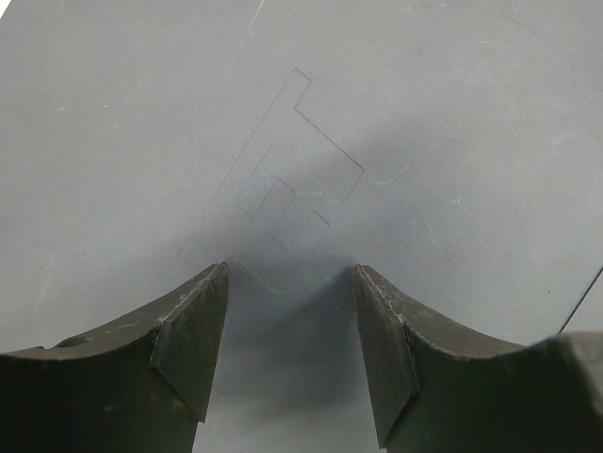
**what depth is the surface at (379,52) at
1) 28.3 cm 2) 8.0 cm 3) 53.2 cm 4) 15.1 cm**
4

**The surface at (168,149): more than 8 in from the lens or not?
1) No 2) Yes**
1

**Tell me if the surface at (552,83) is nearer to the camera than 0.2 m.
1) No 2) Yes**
2

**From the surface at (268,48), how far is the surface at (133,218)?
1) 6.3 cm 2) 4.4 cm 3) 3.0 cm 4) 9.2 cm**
4

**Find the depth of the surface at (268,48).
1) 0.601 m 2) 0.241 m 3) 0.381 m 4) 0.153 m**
4

